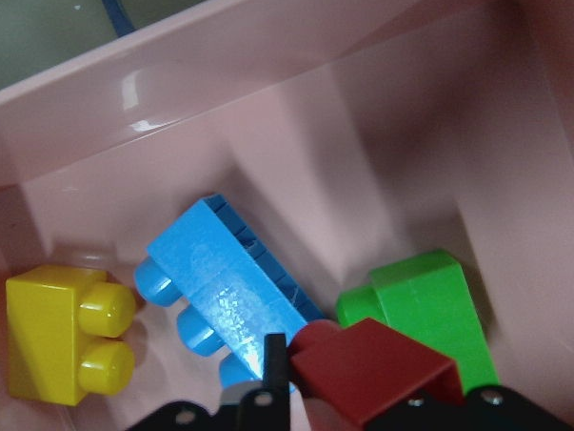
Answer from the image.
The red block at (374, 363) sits 42 mm from the gripper's fingertips.
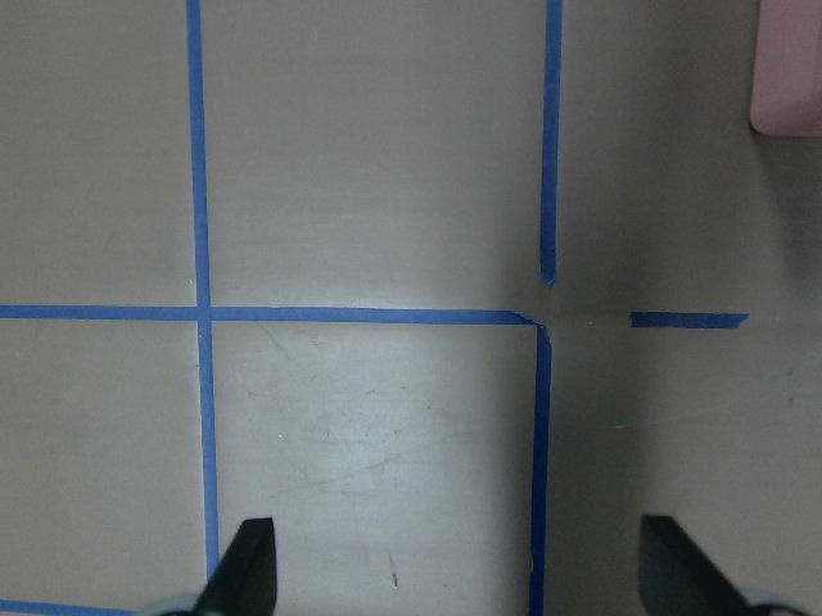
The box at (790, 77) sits 311 mm from the gripper's fingertips.
